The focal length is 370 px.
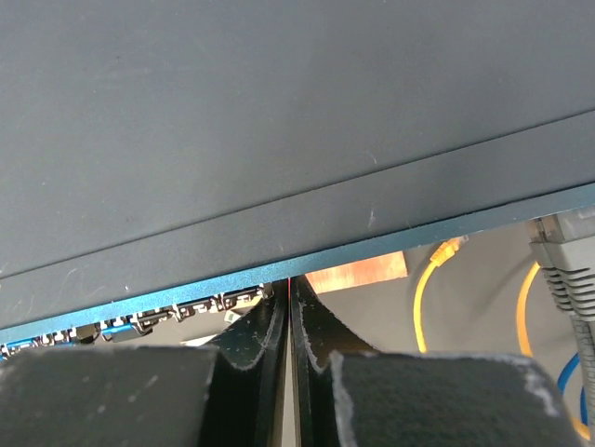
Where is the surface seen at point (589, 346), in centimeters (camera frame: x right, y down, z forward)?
(8.1, 3.3, 10.0)

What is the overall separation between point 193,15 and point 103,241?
70 millimetres

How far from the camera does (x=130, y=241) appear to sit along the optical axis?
106 millimetres

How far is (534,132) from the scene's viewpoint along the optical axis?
83 mm

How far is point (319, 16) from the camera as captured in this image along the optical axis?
0.094 m

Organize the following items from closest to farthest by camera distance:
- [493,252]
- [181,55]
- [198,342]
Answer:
1. [181,55]
2. [493,252]
3. [198,342]

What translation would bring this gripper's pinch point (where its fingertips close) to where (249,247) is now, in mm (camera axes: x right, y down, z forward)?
(-9, -15, -51)

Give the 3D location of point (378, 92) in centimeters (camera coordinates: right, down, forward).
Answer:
(2.0, -3.3, 9.1)

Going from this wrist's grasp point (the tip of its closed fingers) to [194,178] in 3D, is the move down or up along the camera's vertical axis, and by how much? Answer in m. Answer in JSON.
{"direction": "up", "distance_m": 0.034}

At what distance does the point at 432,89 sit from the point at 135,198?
0.281 ft

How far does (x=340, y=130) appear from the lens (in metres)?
0.093

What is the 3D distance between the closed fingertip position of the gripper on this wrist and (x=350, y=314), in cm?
25.1

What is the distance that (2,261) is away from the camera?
11.6 centimetres

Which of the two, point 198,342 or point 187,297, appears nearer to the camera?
point 187,297

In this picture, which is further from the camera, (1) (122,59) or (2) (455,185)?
(1) (122,59)

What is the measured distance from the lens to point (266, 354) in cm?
6.7

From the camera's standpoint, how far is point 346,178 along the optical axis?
9.3cm

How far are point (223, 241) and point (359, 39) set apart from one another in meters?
0.063

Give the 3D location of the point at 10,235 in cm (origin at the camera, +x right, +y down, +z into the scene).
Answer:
(-9.1, 0.3, 11.5)

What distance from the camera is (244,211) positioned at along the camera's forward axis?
0.320 feet

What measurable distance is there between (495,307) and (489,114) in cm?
31.6

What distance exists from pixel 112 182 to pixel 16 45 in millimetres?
58

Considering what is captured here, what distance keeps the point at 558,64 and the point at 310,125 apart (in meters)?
0.058

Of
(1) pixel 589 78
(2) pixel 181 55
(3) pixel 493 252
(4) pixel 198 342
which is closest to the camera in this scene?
(1) pixel 589 78

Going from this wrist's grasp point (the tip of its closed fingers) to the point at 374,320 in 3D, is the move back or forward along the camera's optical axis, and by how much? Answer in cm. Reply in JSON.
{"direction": "forward", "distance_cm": 22.6}

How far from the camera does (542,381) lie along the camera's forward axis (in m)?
0.035
